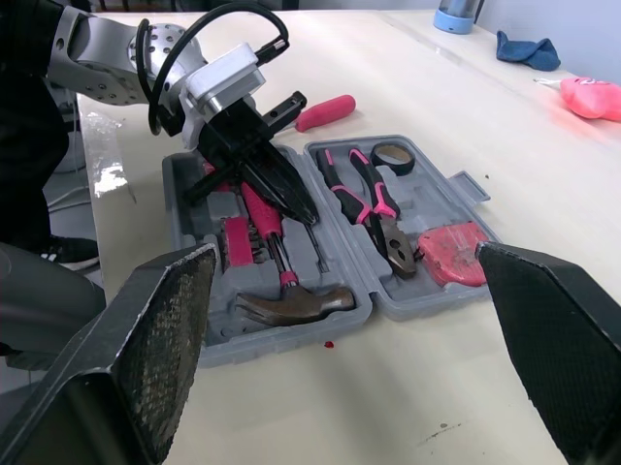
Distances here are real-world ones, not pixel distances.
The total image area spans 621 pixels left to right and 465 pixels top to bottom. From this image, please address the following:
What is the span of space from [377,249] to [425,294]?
0.157ft

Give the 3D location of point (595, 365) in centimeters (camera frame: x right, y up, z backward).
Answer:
(4.6, -2.2, -6.0)

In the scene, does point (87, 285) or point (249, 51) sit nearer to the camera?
point (249, 51)

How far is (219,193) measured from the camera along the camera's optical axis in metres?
0.308

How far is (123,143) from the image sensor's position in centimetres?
37.9

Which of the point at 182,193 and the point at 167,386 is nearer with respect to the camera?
the point at 167,386

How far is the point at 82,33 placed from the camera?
0.954ft

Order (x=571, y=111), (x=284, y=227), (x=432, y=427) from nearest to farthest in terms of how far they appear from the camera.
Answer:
(x=432, y=427), (x=284, y=227), (x=571, y=111)

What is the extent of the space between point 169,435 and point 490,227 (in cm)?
34.2

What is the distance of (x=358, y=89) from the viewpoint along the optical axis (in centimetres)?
52.4

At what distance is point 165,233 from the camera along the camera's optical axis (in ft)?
0.972

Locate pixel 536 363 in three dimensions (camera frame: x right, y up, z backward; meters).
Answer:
(0.046, -0.027, -0.076)

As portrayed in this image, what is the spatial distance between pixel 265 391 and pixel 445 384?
0.113m

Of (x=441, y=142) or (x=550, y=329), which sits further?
(x=441, y=142)

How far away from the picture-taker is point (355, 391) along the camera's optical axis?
228 millimetres

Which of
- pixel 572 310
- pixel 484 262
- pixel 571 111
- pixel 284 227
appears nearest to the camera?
pixel 572 310

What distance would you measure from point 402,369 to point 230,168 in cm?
18.9

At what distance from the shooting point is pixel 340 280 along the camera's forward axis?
10.36 inches

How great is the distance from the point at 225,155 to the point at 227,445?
0.190 m

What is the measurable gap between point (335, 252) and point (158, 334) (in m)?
0.217

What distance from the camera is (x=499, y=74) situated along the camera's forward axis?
653 mm

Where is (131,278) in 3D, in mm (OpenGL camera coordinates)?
(-34, -9, -71)

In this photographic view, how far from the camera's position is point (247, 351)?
0.222 meters
